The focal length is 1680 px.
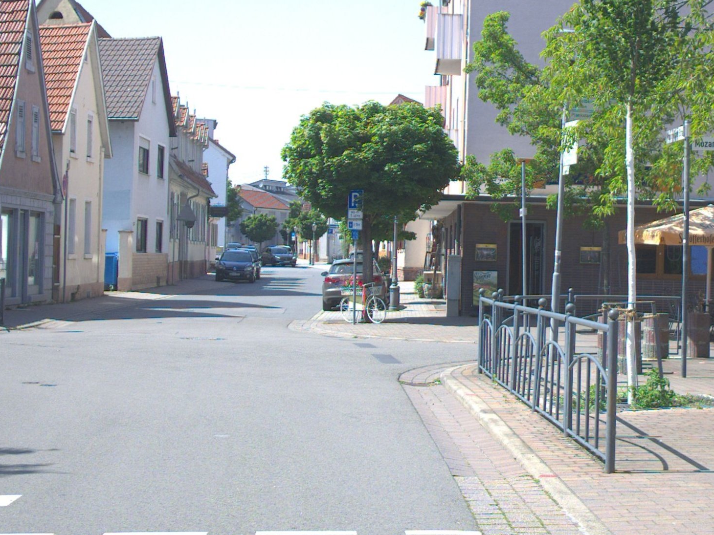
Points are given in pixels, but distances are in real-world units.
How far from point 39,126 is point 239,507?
31632 millimetres

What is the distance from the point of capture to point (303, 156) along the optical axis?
126ft

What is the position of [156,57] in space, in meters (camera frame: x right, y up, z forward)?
(-7.24, 7.54, 60.57)

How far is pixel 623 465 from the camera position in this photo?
10.6 metres

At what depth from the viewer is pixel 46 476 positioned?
11.2 meters

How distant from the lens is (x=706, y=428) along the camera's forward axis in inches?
529

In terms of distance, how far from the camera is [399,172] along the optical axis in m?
37.2

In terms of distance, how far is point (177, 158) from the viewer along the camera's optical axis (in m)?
65.0

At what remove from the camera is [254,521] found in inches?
361

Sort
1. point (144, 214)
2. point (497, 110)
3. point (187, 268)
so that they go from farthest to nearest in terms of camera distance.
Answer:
point (187, 268), point (144, 214), point (497, 110)

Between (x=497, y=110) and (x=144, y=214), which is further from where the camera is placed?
(x=144, y=214)

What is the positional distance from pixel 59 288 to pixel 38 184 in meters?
3.84

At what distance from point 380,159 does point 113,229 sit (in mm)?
15587

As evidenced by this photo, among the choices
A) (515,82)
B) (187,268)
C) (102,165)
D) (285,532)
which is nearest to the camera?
(285,532)

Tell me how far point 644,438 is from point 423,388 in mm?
6892

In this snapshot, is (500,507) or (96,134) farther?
(96,134)

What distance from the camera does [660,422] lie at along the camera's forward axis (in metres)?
13.9

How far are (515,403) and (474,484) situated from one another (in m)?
5.39

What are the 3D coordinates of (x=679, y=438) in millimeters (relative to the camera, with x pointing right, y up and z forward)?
(2441, -1292, 12675)

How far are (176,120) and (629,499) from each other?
5460 cm

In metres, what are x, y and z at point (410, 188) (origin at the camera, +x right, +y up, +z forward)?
(1.20, 1.76, 37.63)

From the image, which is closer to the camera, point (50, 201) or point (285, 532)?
point (285, 532)

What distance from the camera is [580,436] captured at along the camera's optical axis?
41.7 feet
